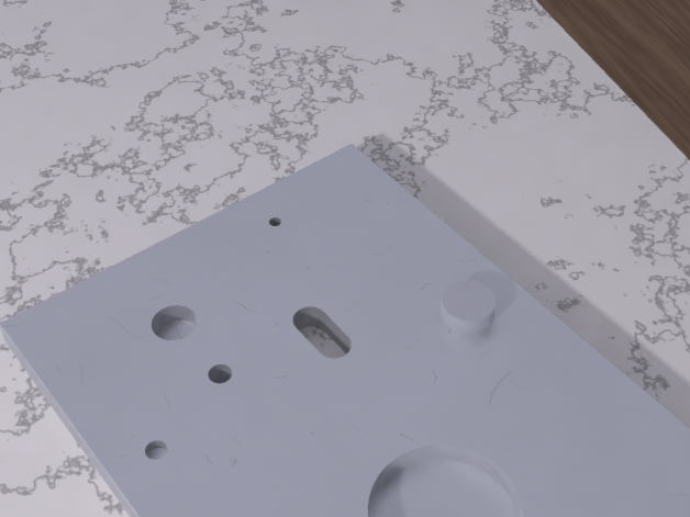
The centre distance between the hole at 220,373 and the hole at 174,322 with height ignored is 2.8 cm.
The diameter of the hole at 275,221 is 0.5 cm.
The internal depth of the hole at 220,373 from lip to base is 0.7 cm.
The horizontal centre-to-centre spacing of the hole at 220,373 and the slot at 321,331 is 3.8 cm.
